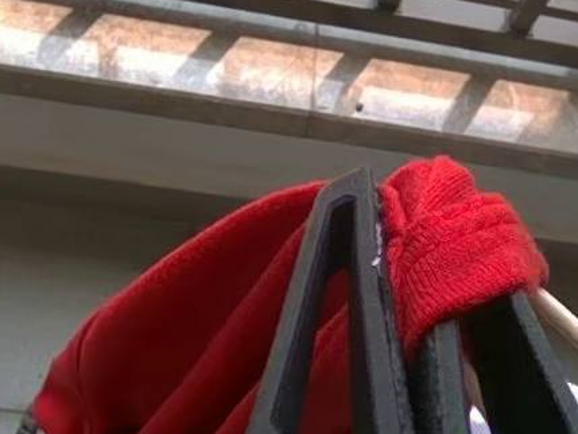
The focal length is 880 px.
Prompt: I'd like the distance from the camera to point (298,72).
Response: Approximately 0.83 metres.

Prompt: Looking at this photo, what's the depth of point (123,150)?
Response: Approximately 0.91 metres.

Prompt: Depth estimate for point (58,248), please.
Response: Approximately 1.01 metres.

